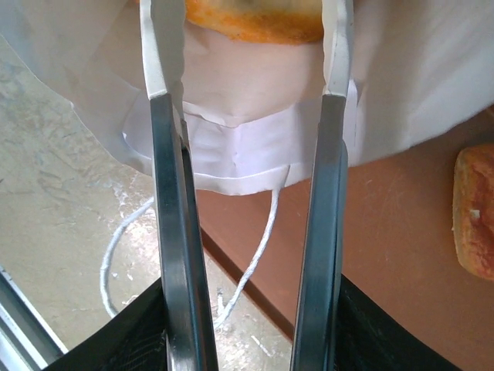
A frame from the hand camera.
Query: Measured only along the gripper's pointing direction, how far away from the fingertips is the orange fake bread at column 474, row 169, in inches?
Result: 6
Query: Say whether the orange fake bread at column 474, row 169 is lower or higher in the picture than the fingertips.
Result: higher
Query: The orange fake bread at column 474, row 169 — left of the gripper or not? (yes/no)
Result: no
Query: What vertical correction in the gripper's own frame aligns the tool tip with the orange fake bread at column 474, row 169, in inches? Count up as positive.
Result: -1
